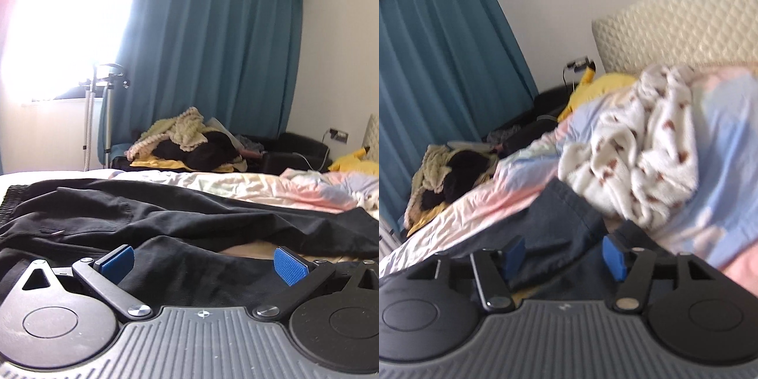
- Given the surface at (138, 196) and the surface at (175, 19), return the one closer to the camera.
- The surface at (138, 196)
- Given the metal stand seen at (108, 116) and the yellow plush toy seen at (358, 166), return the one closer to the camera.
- The yellow plush toy
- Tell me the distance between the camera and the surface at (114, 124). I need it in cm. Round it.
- 148 cm
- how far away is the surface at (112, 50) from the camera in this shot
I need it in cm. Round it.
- 127 cm
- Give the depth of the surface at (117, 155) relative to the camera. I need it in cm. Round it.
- 135 cm
